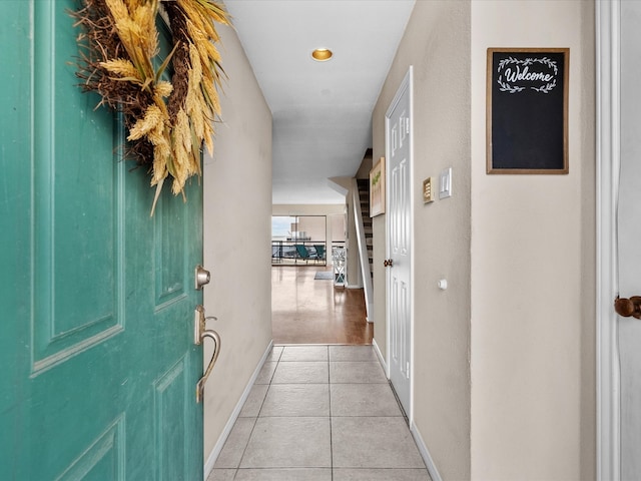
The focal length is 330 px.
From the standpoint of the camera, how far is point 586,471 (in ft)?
3.76

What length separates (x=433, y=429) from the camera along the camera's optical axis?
1541 mm

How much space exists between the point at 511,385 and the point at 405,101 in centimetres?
165

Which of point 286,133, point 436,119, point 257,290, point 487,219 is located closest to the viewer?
point 487,219

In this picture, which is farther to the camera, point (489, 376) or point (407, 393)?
point (407, 393)

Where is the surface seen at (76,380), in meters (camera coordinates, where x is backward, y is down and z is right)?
(-0.56, 0.24, -0.42)

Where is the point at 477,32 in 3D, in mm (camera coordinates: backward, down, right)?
(-1150, -735, 555)

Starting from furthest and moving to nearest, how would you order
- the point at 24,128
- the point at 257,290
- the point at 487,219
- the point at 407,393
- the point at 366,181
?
the point at 366,181 > the point at 257,290 > the point at 407,393 > the point at 487,219 > the point at 24,128

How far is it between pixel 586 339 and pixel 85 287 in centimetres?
148

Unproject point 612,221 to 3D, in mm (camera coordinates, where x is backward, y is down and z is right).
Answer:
(-1040, -59, 934)

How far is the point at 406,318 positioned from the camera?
2041 millimetres

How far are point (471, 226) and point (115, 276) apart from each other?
1084 mm

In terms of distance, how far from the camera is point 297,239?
14.4 m

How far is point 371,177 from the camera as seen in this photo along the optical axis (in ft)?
11.4

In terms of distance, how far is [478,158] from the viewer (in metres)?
1.16

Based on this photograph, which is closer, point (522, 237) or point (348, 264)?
point (522, 237)

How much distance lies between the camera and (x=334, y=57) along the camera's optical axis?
7.63 ft

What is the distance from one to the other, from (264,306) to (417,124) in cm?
201

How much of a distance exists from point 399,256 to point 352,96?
5.39 ft

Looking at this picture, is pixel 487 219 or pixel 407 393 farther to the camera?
pixel 407 393

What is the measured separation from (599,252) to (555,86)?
588mm

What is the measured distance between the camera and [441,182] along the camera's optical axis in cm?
142

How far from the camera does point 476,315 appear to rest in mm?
1162
